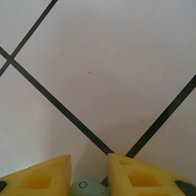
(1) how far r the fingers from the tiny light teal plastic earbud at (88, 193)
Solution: approx 1.4 centimeters
